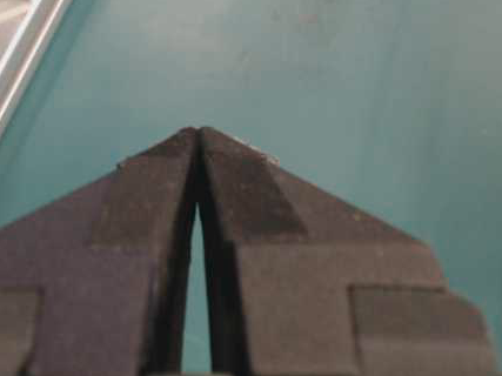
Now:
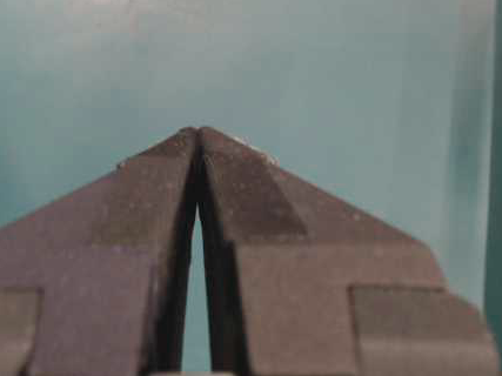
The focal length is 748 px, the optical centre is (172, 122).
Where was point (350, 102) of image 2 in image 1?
[464, 172]
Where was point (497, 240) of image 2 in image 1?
out of view
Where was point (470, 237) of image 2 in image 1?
out of view
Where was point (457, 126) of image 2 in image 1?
out of view
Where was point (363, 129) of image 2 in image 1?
[477, 201]
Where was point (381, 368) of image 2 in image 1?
on the gripper
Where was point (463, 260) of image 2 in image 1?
out of view
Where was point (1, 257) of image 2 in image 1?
on the gripper
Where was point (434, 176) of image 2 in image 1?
out of view
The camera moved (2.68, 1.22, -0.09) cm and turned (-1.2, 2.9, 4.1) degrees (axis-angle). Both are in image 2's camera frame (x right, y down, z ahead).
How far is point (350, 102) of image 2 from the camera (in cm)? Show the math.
In image 1: (464, 172)
Lens distortion: small
With the camera's turn undone = (464, 172) rotated by (1.2, -2.9, -4.1) degrees = (423, 136)
Disparity in x = 423 - 350 = 73 px
Pixels from centre = 423 - 172 = 251 px
Depth = (focal length * move right - pixels from centre * move ahead) / disparity = (748 * 2.68 - 251 * (-0.09)) / 73 = (2004.64 - (-22.59)) / 73 = 2027.23 / 73 = 27.8 cm
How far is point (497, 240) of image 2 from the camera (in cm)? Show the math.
In image 1: out of view, so can't triangulate
Estimated depth: about 25.3 cm
